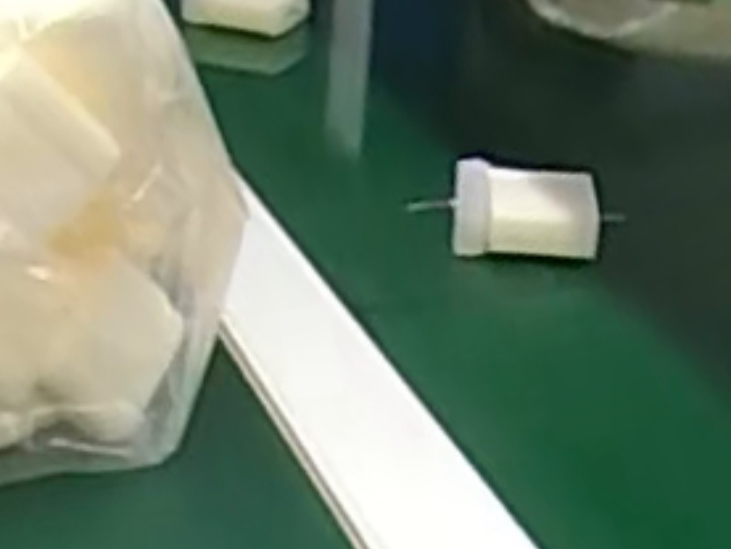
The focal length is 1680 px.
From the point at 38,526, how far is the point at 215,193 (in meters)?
0.11

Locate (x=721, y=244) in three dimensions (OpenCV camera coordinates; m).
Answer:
(0.134, -0.012, 0.640)

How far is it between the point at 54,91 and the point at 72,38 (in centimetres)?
1.4

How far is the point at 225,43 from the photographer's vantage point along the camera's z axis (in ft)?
2.61

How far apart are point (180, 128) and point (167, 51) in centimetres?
2.7

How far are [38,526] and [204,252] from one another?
9.6 centimetres

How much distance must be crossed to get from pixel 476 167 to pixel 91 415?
0.21 m

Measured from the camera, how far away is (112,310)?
43.9 centimetres

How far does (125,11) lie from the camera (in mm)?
403

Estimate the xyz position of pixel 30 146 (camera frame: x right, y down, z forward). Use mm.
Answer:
(-79, -30, 389)

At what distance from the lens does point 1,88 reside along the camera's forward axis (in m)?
0.39

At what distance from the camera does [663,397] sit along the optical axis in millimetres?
529

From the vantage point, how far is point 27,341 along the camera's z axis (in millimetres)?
418

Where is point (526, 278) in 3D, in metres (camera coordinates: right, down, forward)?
(0.055, 0.001, 0.577)

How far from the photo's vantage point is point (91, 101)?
1.371ft

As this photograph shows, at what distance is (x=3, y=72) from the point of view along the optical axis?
1.259ft

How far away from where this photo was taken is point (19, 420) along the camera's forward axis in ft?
1.40

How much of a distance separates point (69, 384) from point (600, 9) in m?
0.78
